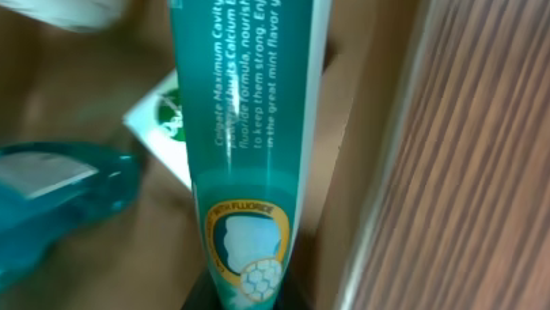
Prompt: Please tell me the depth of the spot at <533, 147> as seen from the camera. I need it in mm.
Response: 242 mm.

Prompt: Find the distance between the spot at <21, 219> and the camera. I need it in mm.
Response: 145 mm.

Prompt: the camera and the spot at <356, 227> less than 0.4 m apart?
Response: Yep.

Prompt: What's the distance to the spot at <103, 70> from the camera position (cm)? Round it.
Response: 25 cm.

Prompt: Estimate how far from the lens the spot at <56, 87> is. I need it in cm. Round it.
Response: 25 cm.

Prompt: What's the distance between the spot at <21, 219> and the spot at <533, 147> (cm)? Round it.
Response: 25 cm.

